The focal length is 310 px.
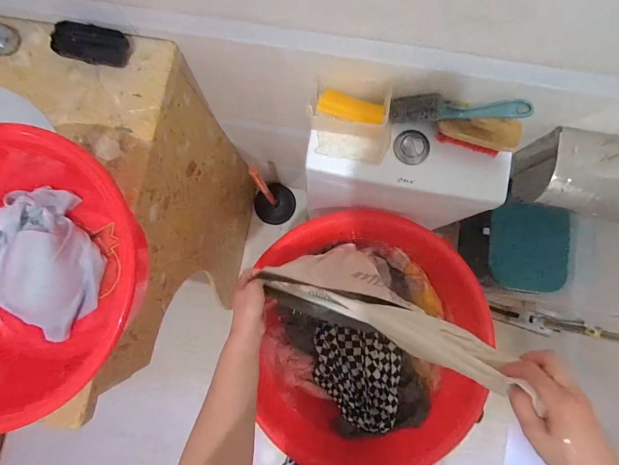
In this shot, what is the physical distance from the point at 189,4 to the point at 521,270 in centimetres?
90.1

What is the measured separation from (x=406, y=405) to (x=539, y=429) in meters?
0.422

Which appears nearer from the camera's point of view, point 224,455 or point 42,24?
point 224,455

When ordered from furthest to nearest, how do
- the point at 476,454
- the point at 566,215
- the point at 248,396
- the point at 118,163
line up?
1. the point at 476,454
2. the point at 566,215
3. the point at 118,163
4. the point at 248,396

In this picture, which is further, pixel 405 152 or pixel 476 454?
pixel 476 454

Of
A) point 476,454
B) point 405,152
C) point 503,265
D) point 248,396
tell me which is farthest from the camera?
point 476,454

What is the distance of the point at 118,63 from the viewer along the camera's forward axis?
479 mm

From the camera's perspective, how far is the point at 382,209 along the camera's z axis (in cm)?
68.0

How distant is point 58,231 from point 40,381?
194mm

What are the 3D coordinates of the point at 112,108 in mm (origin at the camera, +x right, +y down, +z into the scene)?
(-305, -192, 478)

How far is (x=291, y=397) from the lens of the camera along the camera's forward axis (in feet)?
2.279

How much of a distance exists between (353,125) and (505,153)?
0.836ft

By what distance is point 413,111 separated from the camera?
499 mm

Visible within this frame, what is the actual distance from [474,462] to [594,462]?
3.844 feet

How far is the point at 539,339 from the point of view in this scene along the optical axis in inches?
39.61

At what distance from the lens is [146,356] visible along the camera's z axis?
1.994 feet

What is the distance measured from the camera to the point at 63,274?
1.354 feet

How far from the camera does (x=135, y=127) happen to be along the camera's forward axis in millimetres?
469

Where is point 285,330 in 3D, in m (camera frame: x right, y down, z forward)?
(-0.055, 0.228, 0.718)

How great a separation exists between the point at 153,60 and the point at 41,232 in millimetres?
297

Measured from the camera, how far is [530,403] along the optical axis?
31.8cm

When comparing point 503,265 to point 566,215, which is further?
point 503,265

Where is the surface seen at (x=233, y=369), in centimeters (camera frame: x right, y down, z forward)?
(-9.9, 17.8, 40.3)
